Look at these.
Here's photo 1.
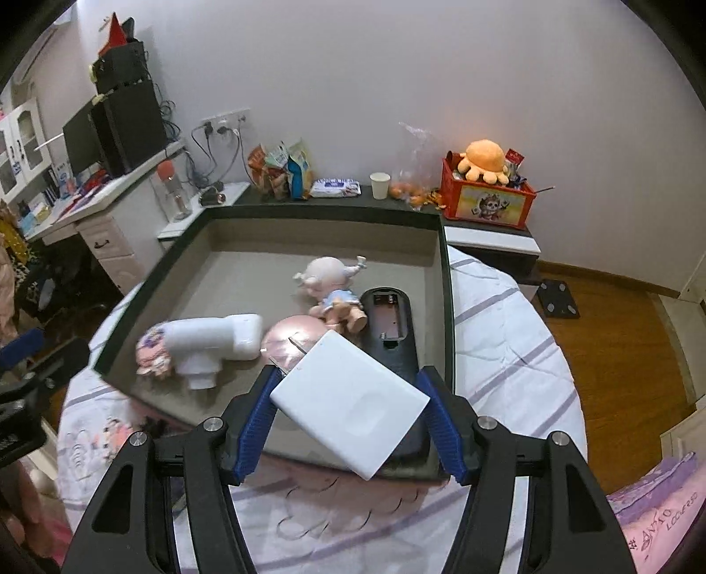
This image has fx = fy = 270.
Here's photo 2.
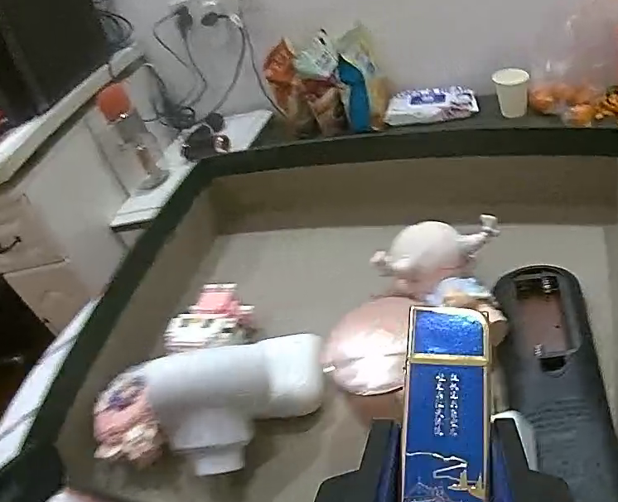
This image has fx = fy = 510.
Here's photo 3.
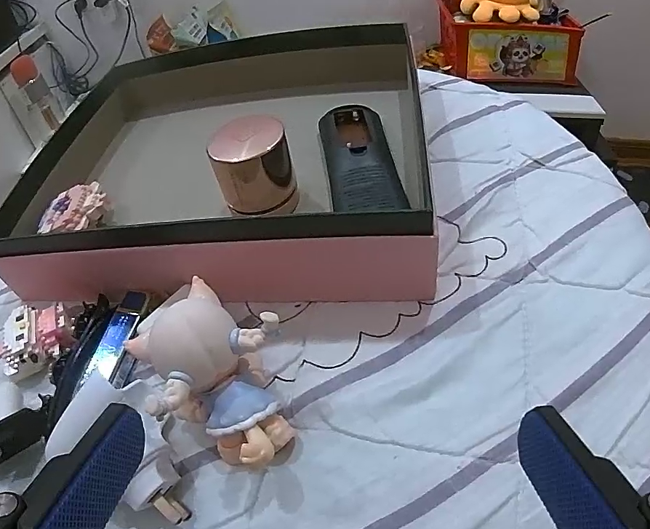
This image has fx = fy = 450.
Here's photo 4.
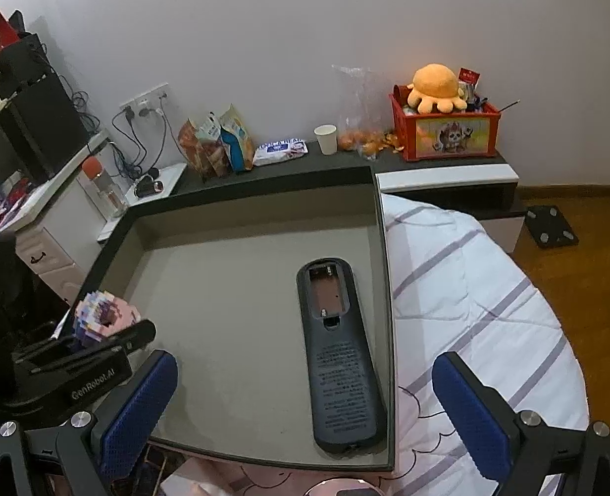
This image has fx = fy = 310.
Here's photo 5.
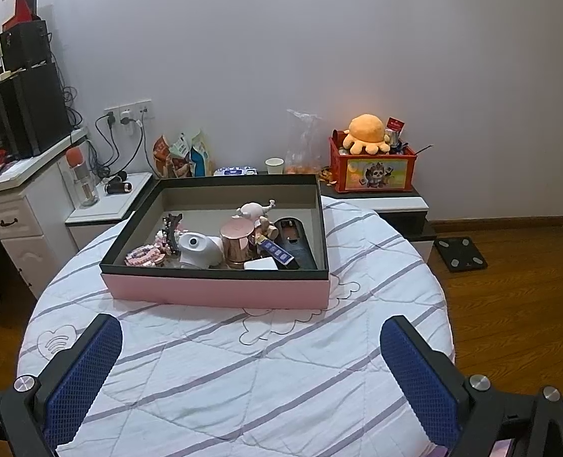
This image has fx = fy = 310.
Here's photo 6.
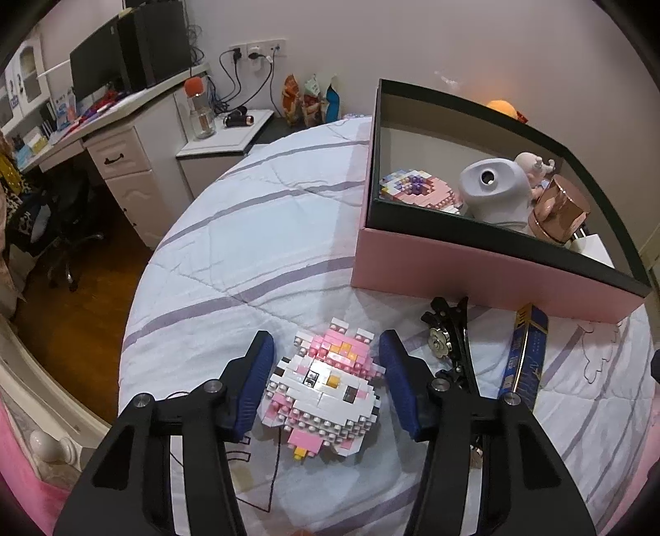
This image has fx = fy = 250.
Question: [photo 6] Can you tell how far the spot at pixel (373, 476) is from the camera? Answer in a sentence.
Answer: The spot at pixel (373, 476) appears at a camera distance of 82mm.

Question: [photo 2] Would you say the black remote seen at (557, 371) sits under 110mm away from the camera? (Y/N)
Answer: N

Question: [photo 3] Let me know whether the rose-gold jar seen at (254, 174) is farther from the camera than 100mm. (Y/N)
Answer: Y

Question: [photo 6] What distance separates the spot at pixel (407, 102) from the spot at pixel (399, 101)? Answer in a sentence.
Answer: The vector from the spot at pixel (407, 102) to the spot at pixel (399, 101) has a length of 10mm.

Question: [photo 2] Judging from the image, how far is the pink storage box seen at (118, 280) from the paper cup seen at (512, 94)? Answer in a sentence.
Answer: A string stretched from the pink storage box seen at (118, 280) to the paper cup seen at (512, 94) would measure 892mm.

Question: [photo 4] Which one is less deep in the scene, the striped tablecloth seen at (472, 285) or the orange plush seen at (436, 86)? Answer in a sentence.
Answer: From the camera's viewpoint, the closer of the striped tablecloth seen at (472, 285) and the orange plush seen at (436, 86) is the striped tablecloth.

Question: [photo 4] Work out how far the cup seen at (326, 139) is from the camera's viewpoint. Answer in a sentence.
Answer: The estimated depth of the cup seen at (326, 139) from the camera is 991mm.

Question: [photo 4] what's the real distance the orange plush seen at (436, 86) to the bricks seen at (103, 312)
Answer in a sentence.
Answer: The estimated distance from the bricks seen at (103, 312) to the orange plush seen at (436, 86) is 949mm.

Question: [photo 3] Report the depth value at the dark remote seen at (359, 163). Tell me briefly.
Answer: The dark remote seen at (359, 163) sits 277mm from the camera.

